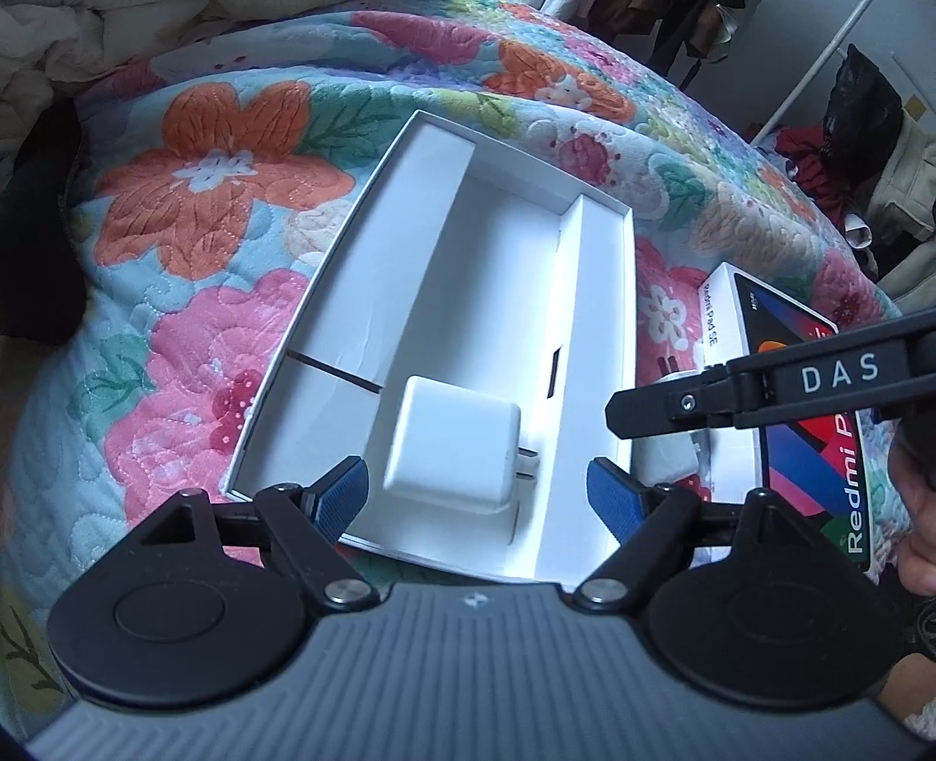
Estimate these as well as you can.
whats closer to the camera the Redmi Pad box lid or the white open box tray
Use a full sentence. When the Redmi Pad box lid and the white open box tray are compared by distance to the camera, the closer is the white open box tray.
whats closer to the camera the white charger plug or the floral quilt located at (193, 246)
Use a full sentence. When the white charger plug and the floral quilt are compared by distance to the camera, the closer is the white charger plug.
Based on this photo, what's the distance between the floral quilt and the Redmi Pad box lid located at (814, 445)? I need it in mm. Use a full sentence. A straight line from the floral quilt to the Redmi Pad box lid would be 444 mm long.
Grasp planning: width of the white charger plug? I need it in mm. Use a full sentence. The true width of the white charger plug is 56 mm.
